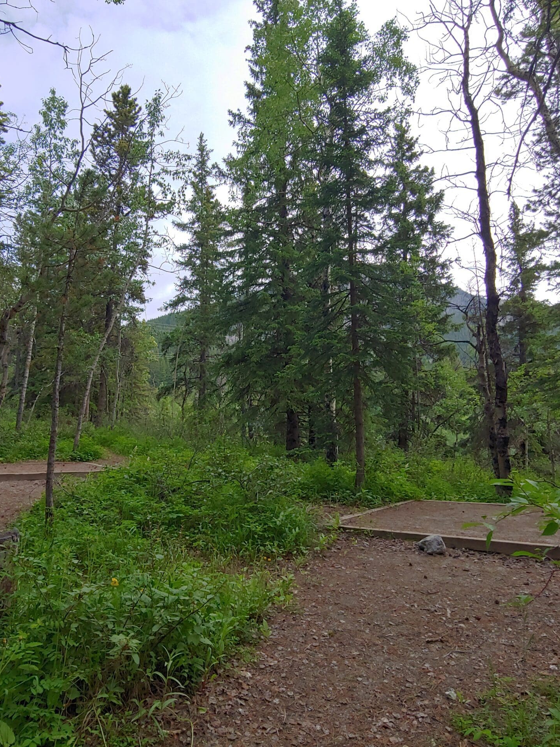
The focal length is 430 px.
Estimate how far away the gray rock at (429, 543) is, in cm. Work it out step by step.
Opposite edges: (416, 544), (445, 544)
Real size ≈ 37.7 cm
Size in pixels = 445 − 416 = 29 px
Distance from the camera = focal length × real size ÷ size in pixels = 430 × 37.7 ÷ 29 = 559.0 cm
